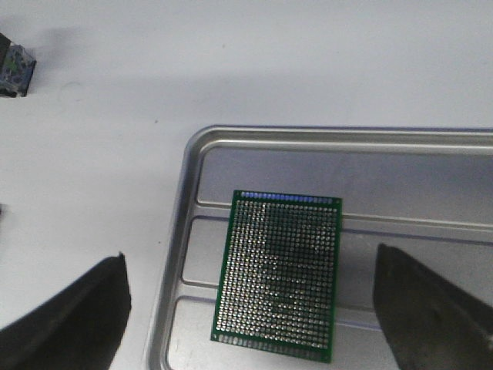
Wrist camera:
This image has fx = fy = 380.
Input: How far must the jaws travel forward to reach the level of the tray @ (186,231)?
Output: roughly 3.5 inches
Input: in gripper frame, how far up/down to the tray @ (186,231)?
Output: 1.3 inches down
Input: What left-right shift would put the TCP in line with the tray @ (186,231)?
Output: 1.4 inches left
